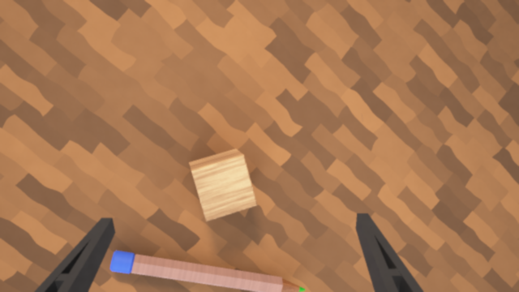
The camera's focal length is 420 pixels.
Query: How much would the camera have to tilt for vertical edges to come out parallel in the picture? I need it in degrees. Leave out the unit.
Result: 76
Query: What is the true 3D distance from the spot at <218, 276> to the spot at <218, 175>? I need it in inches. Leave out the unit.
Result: 2.4
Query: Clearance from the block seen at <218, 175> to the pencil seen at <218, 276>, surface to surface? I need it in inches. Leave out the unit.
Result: 1.1
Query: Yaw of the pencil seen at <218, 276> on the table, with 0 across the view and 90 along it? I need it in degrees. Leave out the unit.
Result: 14
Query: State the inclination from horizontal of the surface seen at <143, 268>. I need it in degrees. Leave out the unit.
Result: 2
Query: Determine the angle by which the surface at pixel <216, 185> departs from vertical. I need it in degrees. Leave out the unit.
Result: 90
